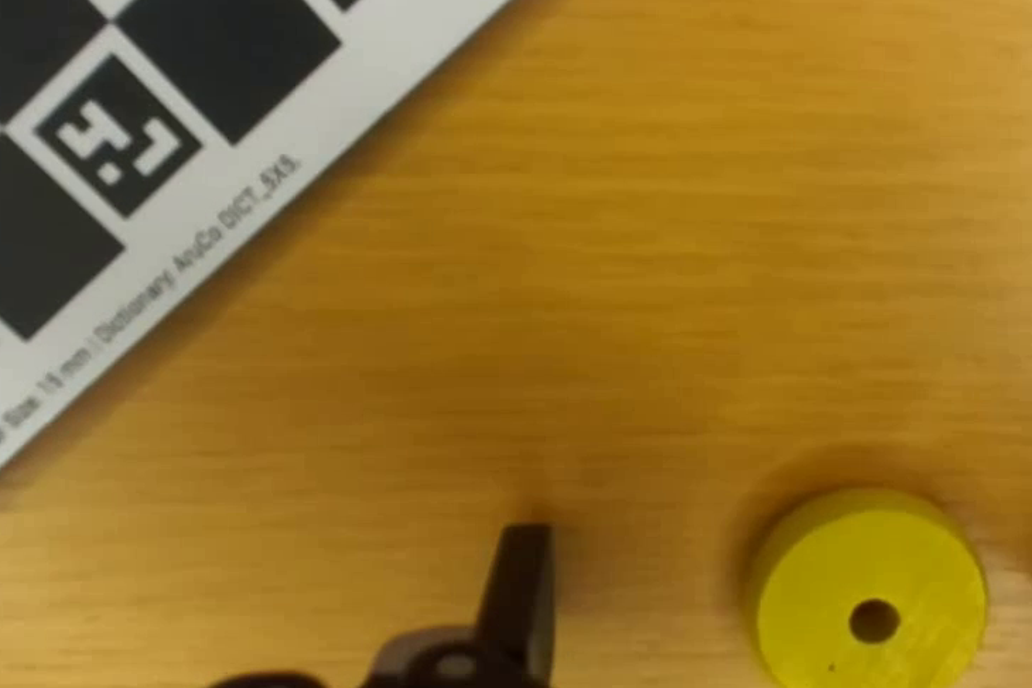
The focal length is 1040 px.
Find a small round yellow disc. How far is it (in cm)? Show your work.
Pixel: (826, 619)
Edges: (748, 603), (987, 603)
Apparent span = 987 - 748 = 239 px
True span: about 3.6 cm
Depth = focal length * true span / apparent span = 1040 * 3.6 / 239 = 15.7 cm
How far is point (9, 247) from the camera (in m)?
0.14
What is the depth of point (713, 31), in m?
0.14
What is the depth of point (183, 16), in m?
0.13
